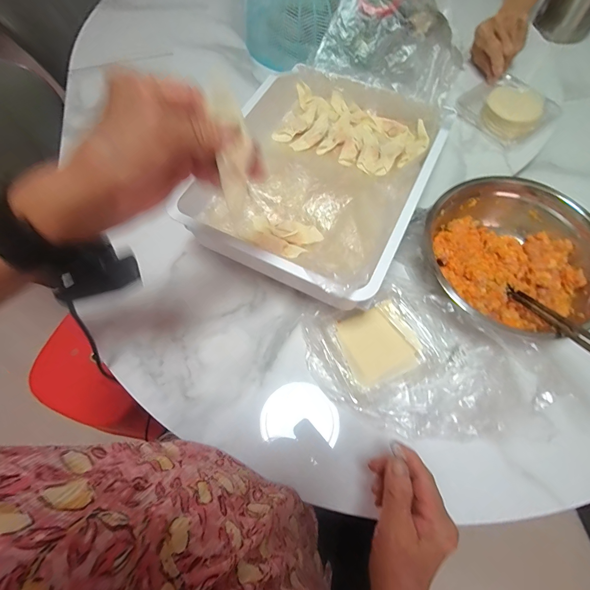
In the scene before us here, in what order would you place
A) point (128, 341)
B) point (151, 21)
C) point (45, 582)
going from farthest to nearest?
1. point (151, 21)
2. point (128, 341)
3. point (45, 582)

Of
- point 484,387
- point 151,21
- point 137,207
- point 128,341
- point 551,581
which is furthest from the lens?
point 551,581

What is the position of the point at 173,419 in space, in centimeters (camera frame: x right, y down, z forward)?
(-15.3, 15.6, 39.2)

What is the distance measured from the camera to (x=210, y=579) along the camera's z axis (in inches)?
7.75

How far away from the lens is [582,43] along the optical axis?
2.181 feet

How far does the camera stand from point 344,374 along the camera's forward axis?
0.391m

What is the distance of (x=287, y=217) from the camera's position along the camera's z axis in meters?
0.443

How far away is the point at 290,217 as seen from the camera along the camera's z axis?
44.3cm

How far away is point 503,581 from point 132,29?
2.303m

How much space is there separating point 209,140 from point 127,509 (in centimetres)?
24.5

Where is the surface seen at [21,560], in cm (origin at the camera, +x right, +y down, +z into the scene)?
(-12.5, 12.1, 14.3)

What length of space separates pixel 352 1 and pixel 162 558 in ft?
2.293

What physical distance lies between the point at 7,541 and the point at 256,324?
0.315 m

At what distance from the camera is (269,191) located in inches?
17.61

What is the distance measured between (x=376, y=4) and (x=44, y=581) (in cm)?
70.9

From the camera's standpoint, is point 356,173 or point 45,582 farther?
point 356,173

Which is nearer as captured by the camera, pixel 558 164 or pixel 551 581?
pixel 558 164

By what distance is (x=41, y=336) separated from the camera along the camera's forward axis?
67.2cm

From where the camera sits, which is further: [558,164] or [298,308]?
[558,164]

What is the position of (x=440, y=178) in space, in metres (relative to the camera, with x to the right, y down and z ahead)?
(0.226, -0.181, 0.484)

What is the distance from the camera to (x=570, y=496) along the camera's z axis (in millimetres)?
350

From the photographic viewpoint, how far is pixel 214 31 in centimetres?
76.4

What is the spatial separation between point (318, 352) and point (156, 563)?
26.2cm
